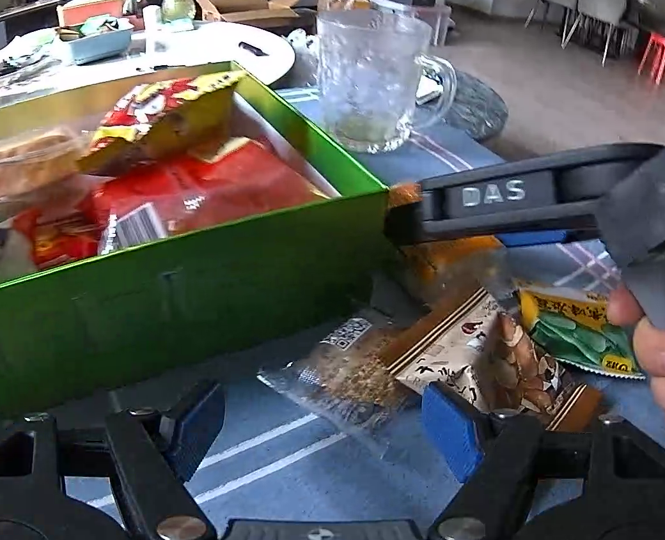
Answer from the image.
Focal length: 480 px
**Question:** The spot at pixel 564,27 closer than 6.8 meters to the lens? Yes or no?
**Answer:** yes

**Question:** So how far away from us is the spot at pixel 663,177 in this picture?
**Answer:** around 0.090 meters

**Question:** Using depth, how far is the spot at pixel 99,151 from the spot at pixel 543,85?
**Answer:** around 2.699 meters

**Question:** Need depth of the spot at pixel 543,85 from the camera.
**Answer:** around 2.356 meters

